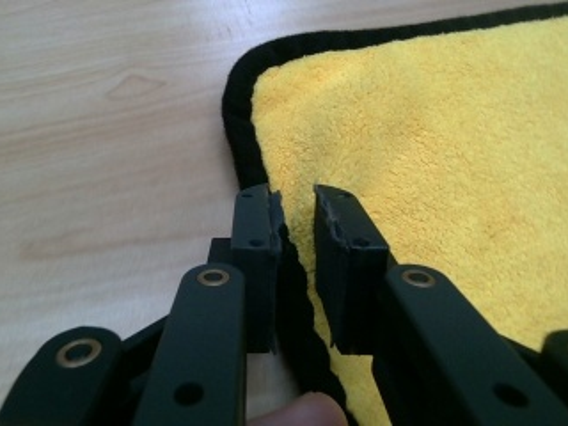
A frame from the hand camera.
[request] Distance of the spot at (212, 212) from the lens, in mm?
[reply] 119 mm
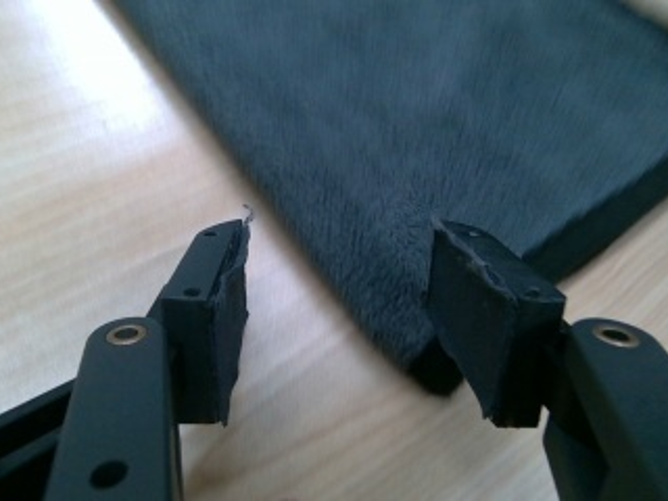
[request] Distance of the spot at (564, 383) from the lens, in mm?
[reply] 68 mm
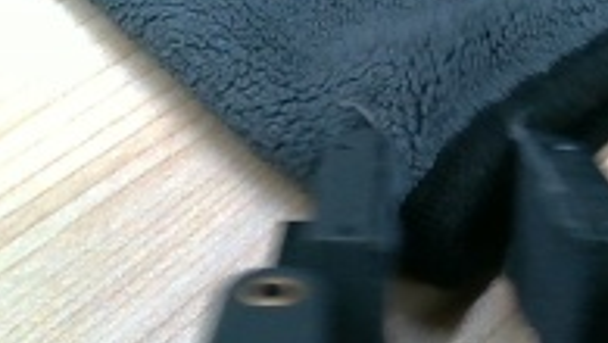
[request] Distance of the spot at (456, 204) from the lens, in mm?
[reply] 95 mm
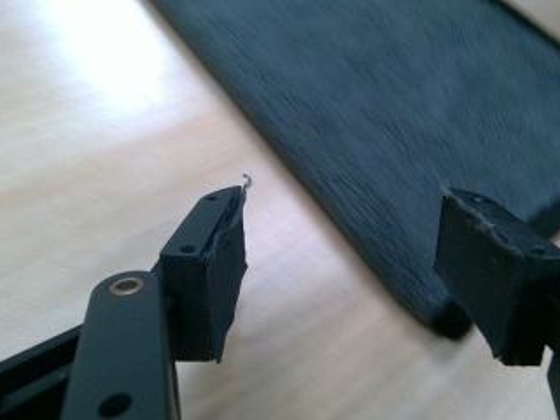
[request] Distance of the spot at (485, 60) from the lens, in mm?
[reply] 202 mm
